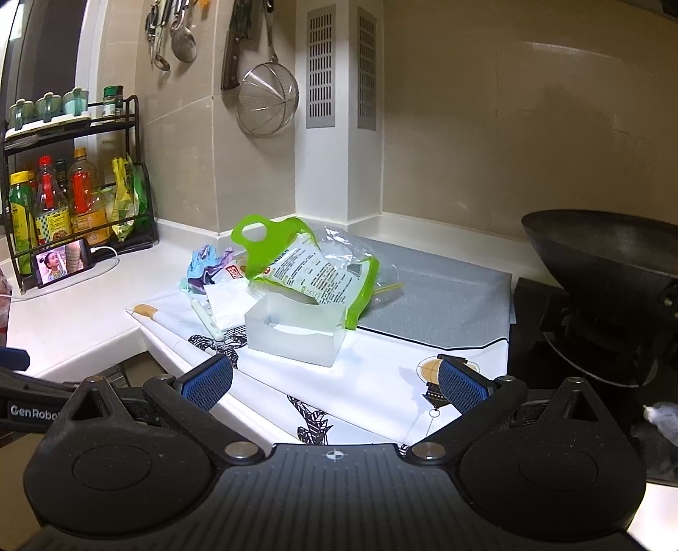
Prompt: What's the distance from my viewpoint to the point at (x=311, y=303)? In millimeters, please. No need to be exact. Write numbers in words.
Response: three hundred eighty-one millimetres

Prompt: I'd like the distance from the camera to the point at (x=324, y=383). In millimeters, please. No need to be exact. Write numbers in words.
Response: two hundred sixty-three millimetres

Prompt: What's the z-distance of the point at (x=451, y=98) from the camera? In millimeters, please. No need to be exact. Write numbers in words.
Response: five hundred thirty-five millimetres

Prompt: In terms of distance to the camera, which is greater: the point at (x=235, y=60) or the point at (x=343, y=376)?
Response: the point at (x=235, y=60)

